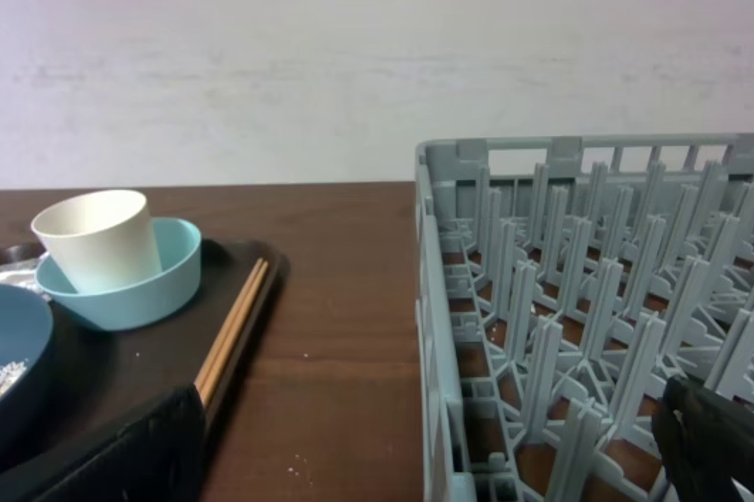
Measured left/right from the fingertips, the white cup at column 97, row 234 sits 22.9 centimetres left.
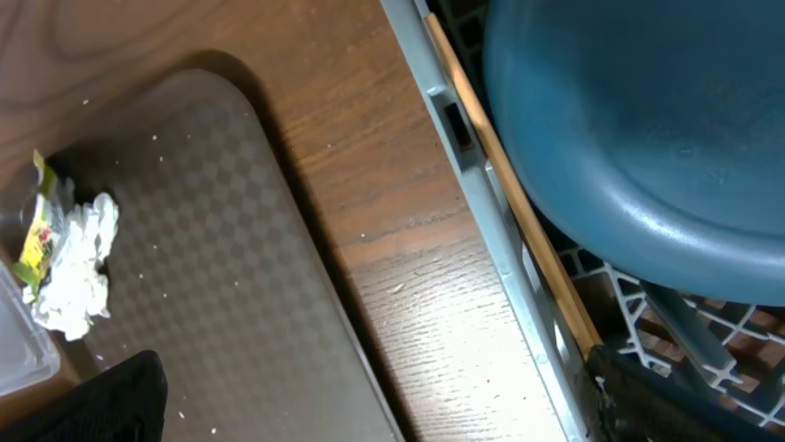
Measured left/right from the fingertips, the dark blue dish at column 642, row 130 sits 8.8 centimetres right.
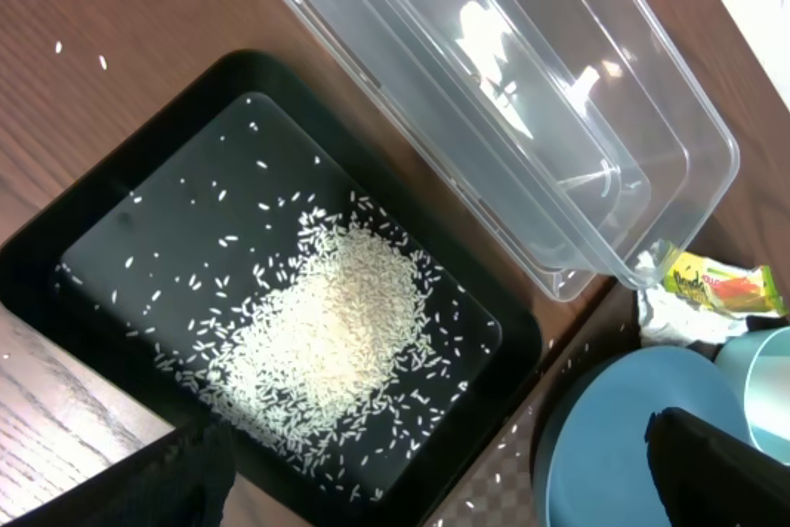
Measured left/right from the fingertips, the shallow black tray at column 49, row 252 sits 21.1 centimetres left.
